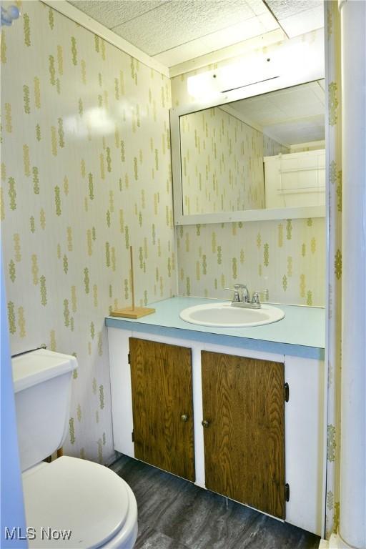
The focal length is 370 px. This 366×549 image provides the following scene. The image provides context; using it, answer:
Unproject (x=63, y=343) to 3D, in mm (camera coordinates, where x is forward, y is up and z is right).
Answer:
(1716, -319, -551)

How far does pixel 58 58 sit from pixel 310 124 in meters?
1.23

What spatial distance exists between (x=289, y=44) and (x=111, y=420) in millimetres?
2167

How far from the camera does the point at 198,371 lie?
5.39 feet

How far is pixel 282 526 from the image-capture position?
61.5 inches

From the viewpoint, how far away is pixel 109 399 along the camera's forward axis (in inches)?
77.4

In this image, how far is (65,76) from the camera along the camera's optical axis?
169 cm

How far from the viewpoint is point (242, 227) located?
84.1 inches

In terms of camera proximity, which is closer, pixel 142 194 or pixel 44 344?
pixel 44 344

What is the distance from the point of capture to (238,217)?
6.90 ft

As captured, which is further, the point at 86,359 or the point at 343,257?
the point at 86,359

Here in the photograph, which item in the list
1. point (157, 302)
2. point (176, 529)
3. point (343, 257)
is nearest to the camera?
point (343, 257)

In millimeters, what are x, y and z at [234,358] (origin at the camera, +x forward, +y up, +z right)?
(1520, -344, 213)

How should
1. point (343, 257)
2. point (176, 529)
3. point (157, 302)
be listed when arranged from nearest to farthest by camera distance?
point (343, 257), point (176, 529), point (157, 302)

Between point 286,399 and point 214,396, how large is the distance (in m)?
0.32

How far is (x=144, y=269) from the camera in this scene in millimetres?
2174

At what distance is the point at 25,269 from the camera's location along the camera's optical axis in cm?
154

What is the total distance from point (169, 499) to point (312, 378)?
937mm

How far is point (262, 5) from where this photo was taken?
168 cm

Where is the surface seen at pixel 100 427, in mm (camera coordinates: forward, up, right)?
(1913, -788, -426)

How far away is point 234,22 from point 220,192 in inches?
32.8

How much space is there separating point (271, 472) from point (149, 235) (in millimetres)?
1367

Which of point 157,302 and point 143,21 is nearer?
point 143,21
